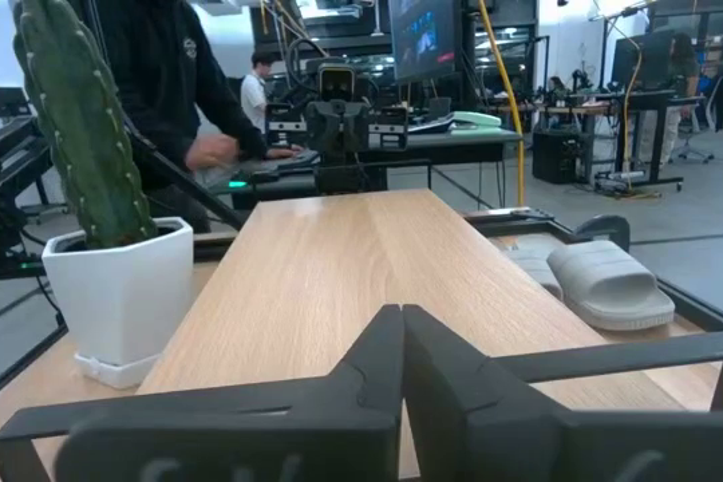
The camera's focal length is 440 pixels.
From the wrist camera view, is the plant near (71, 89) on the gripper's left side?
Yep
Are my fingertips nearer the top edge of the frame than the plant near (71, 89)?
Nope
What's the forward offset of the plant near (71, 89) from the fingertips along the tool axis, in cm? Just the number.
30.6
